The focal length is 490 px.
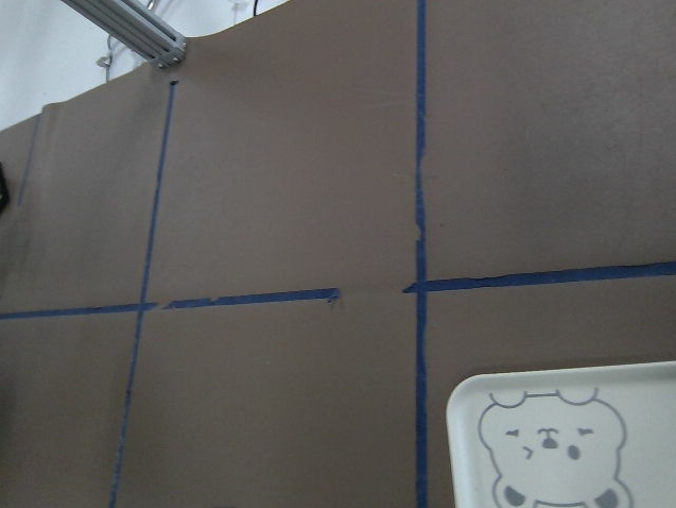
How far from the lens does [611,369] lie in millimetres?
353

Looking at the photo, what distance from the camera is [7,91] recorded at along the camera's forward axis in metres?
1.342

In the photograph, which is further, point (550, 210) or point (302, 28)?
point (302, 28)

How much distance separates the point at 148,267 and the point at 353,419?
371mm

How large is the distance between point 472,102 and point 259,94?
0.290 metres

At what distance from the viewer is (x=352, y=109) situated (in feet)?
1.797

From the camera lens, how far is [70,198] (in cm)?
82.0

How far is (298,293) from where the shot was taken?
52.3 centimetres

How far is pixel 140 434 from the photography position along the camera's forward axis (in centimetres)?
59.4

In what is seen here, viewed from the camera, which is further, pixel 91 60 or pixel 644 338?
pixel 91 60

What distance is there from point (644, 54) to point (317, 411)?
424 mm

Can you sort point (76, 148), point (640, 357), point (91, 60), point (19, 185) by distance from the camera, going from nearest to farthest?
point (640, 357) → point (76, 148) → point (19, 185) → point (91, 60)

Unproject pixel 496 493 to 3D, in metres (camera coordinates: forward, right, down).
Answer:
(0.375, 0.121, 0.183)

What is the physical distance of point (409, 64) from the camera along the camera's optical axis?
1.718 ft

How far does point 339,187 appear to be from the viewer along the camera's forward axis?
0.531 m

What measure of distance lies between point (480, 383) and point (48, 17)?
4.897 ft

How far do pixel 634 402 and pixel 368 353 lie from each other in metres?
0.216

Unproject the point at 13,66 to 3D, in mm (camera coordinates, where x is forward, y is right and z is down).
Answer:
(1368, -909, -525)

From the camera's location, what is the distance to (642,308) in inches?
14.05

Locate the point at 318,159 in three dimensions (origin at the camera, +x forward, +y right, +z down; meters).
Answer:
(0.556, -0.022, -0.107)

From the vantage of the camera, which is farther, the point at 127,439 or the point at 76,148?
the point at 76,148

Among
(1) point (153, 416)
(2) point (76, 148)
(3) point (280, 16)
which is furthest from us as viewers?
(2) point (76, 148)

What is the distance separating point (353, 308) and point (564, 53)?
0.991 ft
